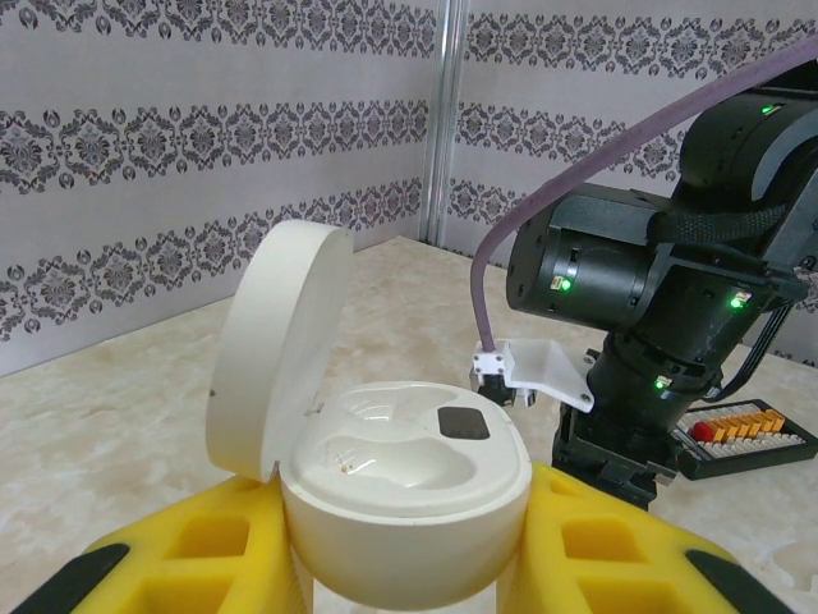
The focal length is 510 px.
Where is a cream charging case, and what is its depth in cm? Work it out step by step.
Location: (407, 473)
Endpoints: (237, 296), (487, 585)
Size in the image = √((487 − 237)² + (585 − 296)²) = 382 px
Actual size ≈ 5.3 cm
Distance = focal length × actual size ÷ size in the image = 510 × 5.3 ÷ 382 = 7.1 cm
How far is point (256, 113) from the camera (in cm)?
61.5
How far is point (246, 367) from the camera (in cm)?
6.3
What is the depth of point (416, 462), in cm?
7.8
